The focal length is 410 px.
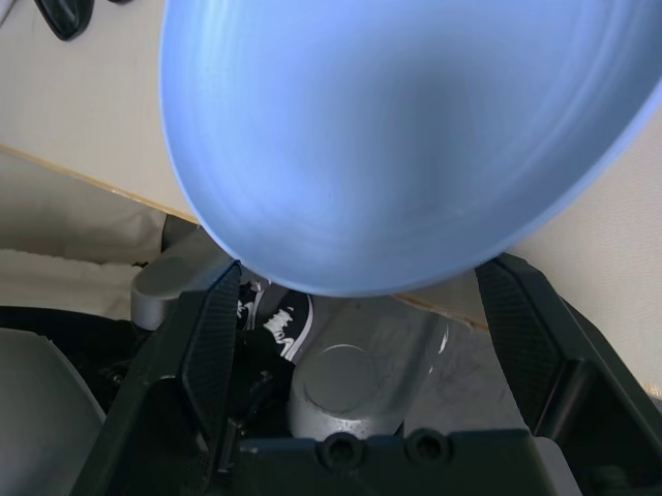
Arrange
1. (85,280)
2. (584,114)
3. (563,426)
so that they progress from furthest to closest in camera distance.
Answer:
(85,280), (584,114), (563,426)

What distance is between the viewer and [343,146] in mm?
171

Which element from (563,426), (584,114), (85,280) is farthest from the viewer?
(85,280)

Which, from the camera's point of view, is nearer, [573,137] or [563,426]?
[563,426]

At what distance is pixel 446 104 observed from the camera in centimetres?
14.9

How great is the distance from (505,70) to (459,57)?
1.7cm

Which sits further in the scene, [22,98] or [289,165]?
[22,98]

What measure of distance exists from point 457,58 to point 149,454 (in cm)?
15.4

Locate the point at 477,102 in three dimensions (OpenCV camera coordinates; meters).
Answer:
(0.053, -0.051, 0.143)

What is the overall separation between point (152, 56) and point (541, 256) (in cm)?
24.5

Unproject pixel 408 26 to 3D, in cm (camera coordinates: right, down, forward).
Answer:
(3.2, -8.7, 15.9)

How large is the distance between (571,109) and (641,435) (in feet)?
0.310

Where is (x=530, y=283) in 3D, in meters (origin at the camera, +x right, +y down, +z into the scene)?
(0.050, 0.009, 0.099)

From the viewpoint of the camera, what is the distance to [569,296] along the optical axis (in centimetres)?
13.3

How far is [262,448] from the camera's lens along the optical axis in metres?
0.066

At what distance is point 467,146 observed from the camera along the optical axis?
14.3 centimetres

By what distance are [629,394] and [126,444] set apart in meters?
0.087

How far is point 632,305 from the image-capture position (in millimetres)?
123

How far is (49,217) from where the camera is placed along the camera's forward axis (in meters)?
1.153

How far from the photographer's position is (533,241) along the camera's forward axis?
139mm

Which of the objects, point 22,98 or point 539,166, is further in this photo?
point 22,98

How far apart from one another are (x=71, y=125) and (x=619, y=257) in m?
0.341

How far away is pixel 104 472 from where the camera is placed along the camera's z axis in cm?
6.3
